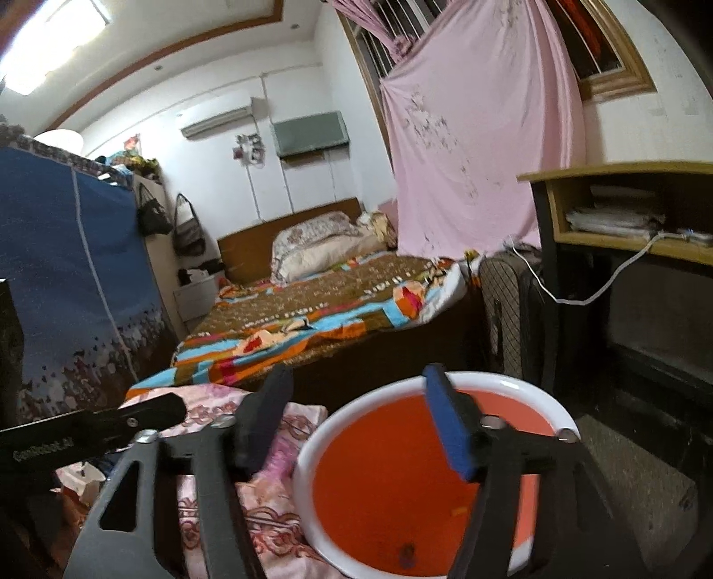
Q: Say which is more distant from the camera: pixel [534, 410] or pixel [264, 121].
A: pixel [264, 121]
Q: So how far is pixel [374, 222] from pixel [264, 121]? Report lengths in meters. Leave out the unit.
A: 1.60
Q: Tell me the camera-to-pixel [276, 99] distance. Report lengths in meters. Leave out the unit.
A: 2.26
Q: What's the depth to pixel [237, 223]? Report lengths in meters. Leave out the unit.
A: 2.45
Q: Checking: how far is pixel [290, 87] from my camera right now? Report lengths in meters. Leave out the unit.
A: 2.27
